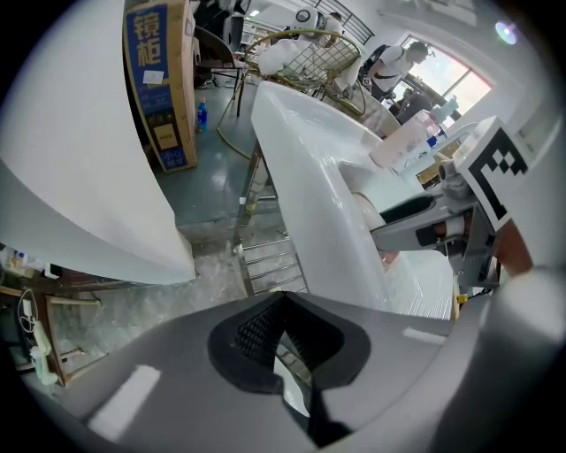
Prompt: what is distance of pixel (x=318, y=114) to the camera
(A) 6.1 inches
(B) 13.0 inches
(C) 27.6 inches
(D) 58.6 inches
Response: A

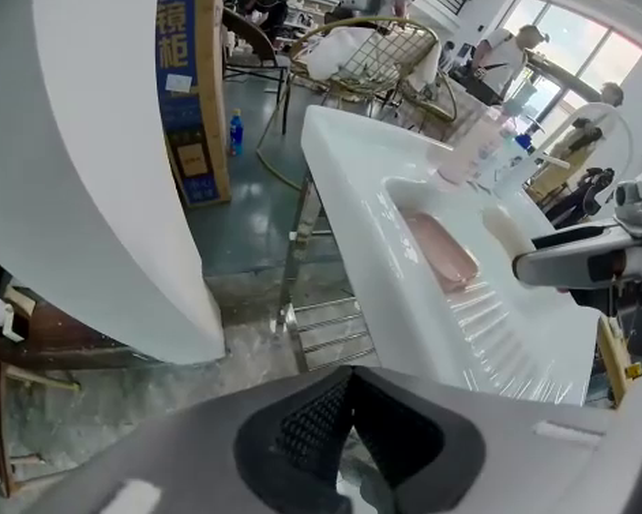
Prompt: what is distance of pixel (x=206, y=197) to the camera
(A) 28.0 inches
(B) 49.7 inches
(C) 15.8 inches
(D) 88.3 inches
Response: A

